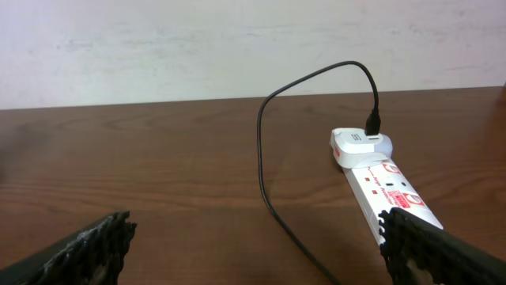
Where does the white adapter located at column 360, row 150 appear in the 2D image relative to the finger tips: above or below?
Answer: above
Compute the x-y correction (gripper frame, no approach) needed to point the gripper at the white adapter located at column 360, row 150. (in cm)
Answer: 13.9 cm right, 7.5 cm down
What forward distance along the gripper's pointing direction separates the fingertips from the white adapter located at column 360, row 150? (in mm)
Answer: 223 mm
